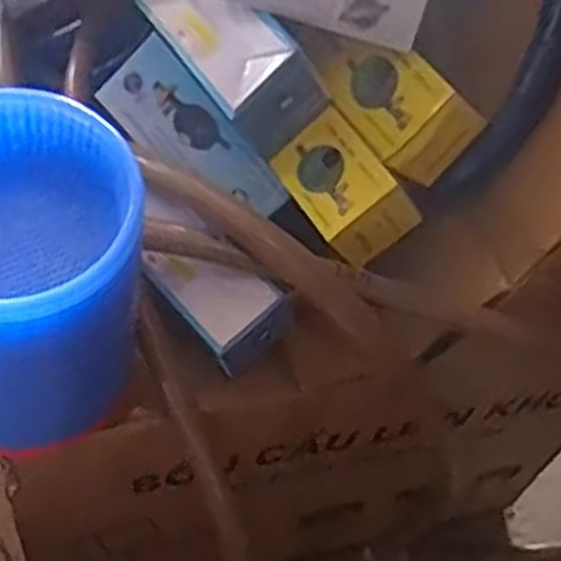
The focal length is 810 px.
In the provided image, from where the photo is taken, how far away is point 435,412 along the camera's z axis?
2.842ft

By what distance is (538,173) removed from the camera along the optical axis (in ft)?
2.299

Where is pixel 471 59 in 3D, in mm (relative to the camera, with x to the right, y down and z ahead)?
(184, -213, 884)

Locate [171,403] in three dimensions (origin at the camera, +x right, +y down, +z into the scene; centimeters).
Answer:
(-9.4, 10.6, 68.7)

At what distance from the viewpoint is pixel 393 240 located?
28.36 inches

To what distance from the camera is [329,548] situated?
1.051 meters

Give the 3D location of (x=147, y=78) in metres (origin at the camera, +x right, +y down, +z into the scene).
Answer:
(-0.116, -0.171, 0.726)

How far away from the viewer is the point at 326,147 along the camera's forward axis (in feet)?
2.341

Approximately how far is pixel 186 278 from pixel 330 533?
49.8 centimetres

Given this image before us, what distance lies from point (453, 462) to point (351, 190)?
44.8 centimetres

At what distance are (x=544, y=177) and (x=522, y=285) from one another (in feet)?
0.282

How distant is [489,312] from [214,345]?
0.819 ft

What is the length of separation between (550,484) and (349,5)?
0.900 m

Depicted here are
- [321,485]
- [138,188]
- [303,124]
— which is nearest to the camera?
[138,188]

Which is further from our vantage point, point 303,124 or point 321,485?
point 321,485

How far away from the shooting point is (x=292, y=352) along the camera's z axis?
72.9 cm

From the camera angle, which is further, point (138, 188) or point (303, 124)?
point (303, 124)

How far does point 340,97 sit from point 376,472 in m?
0.437

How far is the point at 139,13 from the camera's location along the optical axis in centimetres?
75.6

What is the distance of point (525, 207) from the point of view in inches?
27.58

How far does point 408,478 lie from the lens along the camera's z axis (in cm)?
98.7

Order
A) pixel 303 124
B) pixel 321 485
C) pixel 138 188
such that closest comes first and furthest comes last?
pixel 138 188 < pixel 303 124 < pixel 321 485
